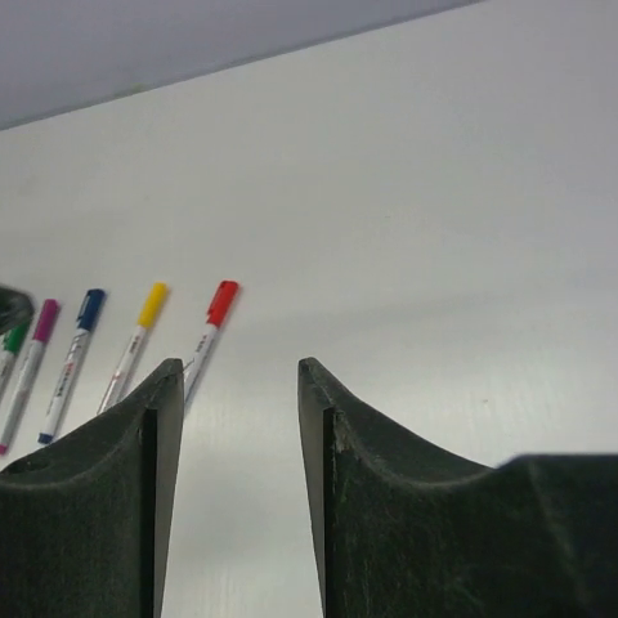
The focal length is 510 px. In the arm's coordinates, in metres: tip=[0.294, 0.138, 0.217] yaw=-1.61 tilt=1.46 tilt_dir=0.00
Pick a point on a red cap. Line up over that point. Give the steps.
Red cap: at (228, 289)
Going straight down, the gripper lands at: (348, 505)
Gap right in the picture ≈ -0.077 m
Gap up in the picture ≈ 0.170 m
Picture right, in the arm's axes = (cos(yaw), sin(yaw)) = (cos(-1.61), sin(-1.61)) = (-0.039, -0.999)
Picture up, in the arm's axes = (-sin(yaw), cos(yaw)) = (0.999, -0.039)
Move = gap right × picture right + gap up × picture up = -0.077 × (-0.039, -0.999) + 0.170 × (0.999, -0.039) = (0.173, 0.070) m
New position = tip + move = (0.294, 0.138) + (0.173, 0.070) = (0.467, 0.208) m
Length of the move = √(0.173² + 0.070²) = 0.187 m
Already lined up (within 0.02 m)? 0.187 ≥ 0.02, so no
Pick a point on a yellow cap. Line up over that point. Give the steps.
Yellow cap: at (160, 290)
Going straight down, the gripper lands at: (348, 505)
Gap right in the picture ≈ -0.139 m
Gap up in the picture ≈ 0.182 m
Picture right, in the arm's axes = (cos(yaw), sin(yaw)) = (cos(-1.61), sin(-1.61)) = (-0.039, -0.999)
Picture up, in the arm's axes = (-sin(yaw), cos(yaw)) = (0.999, -0.039)
Move = gap right × picture right + gap up × picture up = -0.139 × (-0.039, -0.999) + 0.182 × (0.999, -0.039) = (0.187, 0.132) m
New position = tip + move = (0.294, 0.138) + (0.187, 0.132) = (0.481, 0.270) m
Length of the move = √(0.187² + 0.132²) = 0.229 m
Already lined up (within 0.02 m)? 0.229 ≥ 0.02, so no
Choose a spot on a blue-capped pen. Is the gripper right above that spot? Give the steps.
Blue-capped pen: at (88, 316)
Going straight down, the gripper lands at: (348, 505)
Gap right in the picture ≈ -0.207 m
Gap up in the picture ≈ 0.169 m
Picture right, in the arm's axes = (cos(yaw), sin(yaw)) = (cos(-1.61), sin(-1.61)) = (-0.039, -0.999)
Picture up, in the arm's axes = (-sin(yaw), cos(yaw)) = (0.999, -0.039)
Move = gap right × picture right + gap up × picture up = -0.207 × (-0.039, -0.999) + 0.169 × (0.999, -0.039) = (0.177, 0.200) m
New position = tip + move = (0.294, 0.138) + (0.177, 0.200) = (0.471, 0.338) m
Length of the move = √(0.177² + 0.200²) = 0.267 m
Lined up (within 0.02 m)? 0.267 ≥ 0.02, so no
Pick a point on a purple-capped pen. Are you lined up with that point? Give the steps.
Purple-capped pen: at (48, 314)
Going straight down, the gripper lands at: (348, 505)
Gap right in the picture ≈ -0.251 m
Gap up in the picture ≈ 0.178 m
Picture right, in the arm's axes = (cos(yaw), sin(yaw)) = (cos(-1.61), sin(-1.61)) = (-0.039, -0.999)
Picture up, in the arm's axes = (-sin(yaw), cos(yaw)) = (0.999, -0.039)
Move = gap right × picture right + gap up × picture up = -0.251 × (-0.039, -0.999) + 0.178 × (0.999, -0.039) = (0.188, 0.244) m
New position = tip + move = (0.294, 0.138) + (0.188, 0.244) = (0.482, 0.382) m
Length of the move = √(0.188² + 0.244²) = 0.308 m
Lined up (within 0.02 m)? 0.308 ≥ 0.02, so no
